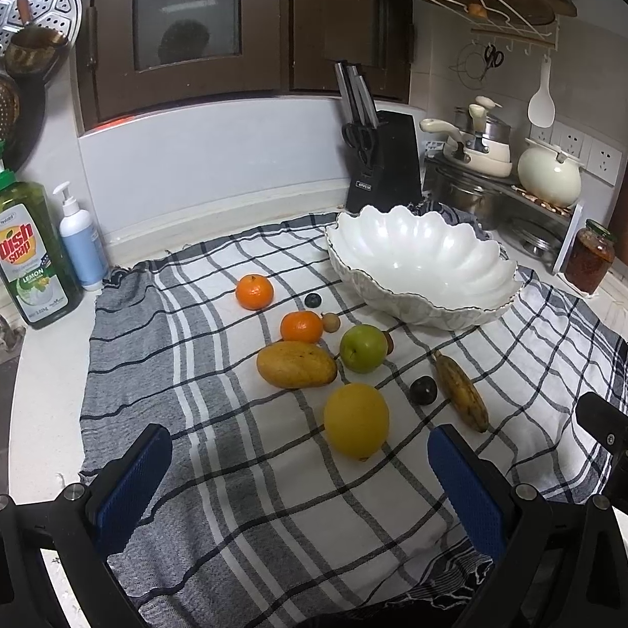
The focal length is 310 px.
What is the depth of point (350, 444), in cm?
22.9
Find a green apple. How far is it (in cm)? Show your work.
Location: (363, 348)
Edges: (348, 369), (377, 328)
Apparent size = sqrt((377 - 348)^2 + (369 - 328)^2) = 50 px
True size ≈ 5.0 cm
Depth = focal length * true size / apparent size = 310 * 5.0 / 50 = 31.0 cm
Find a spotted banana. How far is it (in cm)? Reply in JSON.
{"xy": [462, 391], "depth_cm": 26.9}
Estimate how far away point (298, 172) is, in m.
0.577
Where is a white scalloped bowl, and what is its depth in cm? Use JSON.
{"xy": [420, 262], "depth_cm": 47.4}
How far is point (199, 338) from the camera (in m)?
0.357
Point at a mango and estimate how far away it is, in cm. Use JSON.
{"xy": [296, 363], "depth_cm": 28.8}
